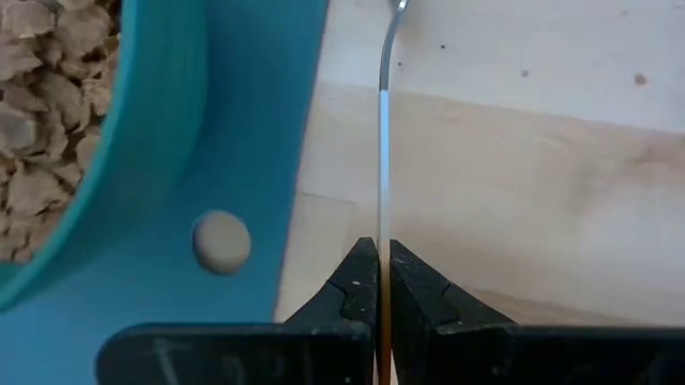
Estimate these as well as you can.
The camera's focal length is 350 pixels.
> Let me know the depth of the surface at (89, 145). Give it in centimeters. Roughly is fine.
11
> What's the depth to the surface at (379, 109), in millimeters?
128
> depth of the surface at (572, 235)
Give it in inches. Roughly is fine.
5
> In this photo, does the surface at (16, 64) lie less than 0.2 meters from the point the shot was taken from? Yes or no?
yes
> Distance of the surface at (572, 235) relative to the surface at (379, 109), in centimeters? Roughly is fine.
8
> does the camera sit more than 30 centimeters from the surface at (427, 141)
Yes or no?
no
